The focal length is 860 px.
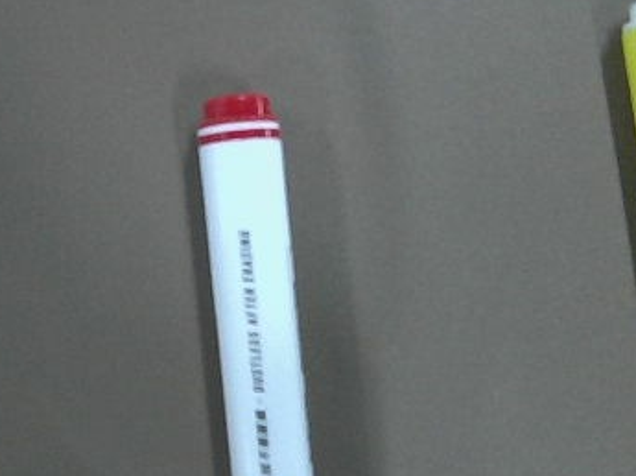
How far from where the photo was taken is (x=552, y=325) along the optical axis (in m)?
0.18

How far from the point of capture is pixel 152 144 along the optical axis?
167mm

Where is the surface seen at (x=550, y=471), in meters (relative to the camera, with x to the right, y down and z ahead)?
(0.046, 0.046, 0.176)

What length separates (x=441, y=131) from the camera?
0.568 ft

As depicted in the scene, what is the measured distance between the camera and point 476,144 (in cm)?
17.4

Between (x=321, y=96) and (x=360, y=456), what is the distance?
72 millimetres

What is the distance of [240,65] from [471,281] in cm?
6.3

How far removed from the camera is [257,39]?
6.65 inches

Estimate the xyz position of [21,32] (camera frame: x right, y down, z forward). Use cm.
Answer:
(-5.9, -4.1, 16.4)

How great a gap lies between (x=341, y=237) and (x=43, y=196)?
6.0cm

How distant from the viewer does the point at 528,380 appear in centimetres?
17.5

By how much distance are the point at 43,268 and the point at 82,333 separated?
15mm

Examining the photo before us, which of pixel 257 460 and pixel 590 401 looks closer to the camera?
pixel 257 460

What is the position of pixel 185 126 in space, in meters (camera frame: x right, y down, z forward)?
(-0.026, -0.022, 0.168)

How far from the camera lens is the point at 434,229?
0.17 m

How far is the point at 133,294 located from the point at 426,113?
0.225ft

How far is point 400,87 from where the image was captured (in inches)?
6.78

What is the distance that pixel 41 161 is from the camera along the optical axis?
0.17m

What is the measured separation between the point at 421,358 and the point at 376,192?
3.4 centimetres
